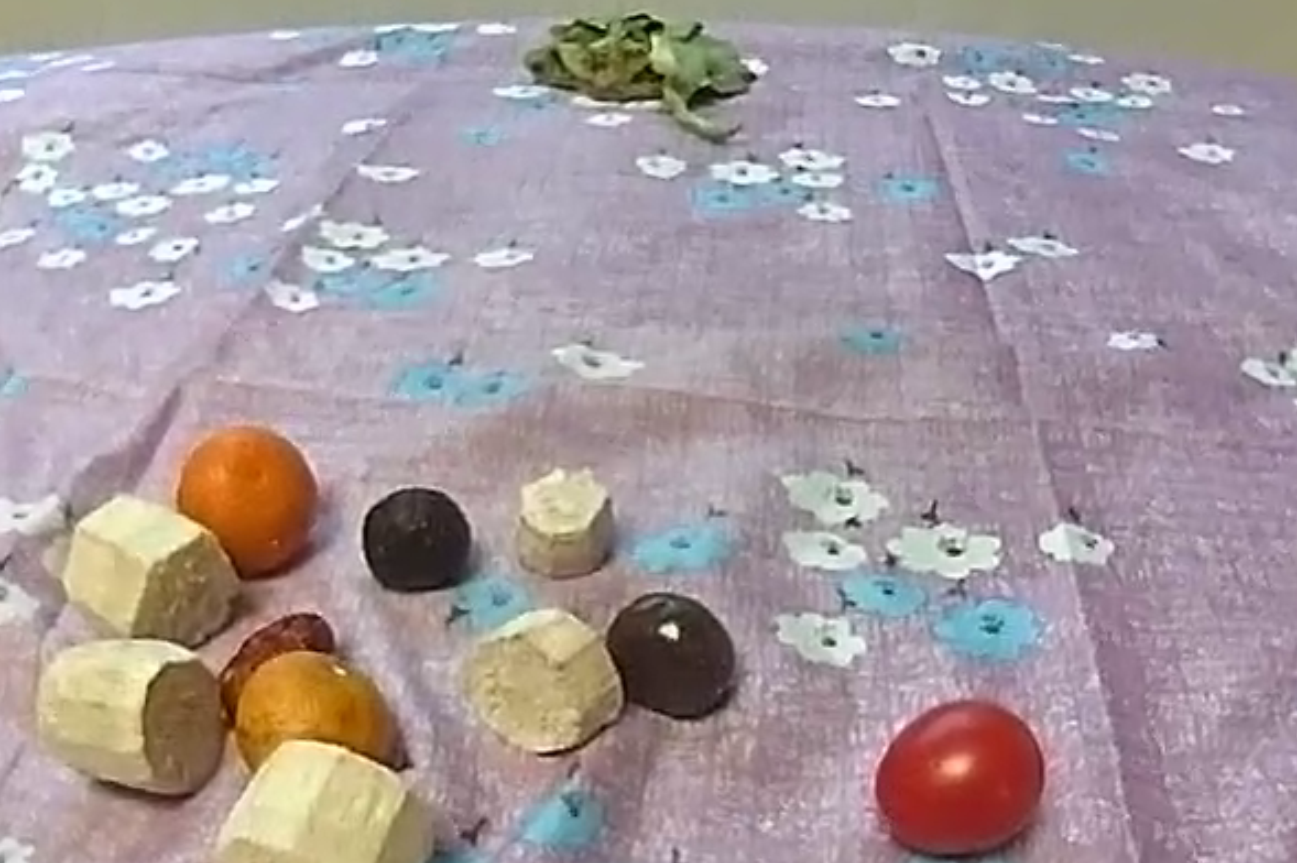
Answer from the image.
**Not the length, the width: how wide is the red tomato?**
32 mm.

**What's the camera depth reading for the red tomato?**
249 mm.

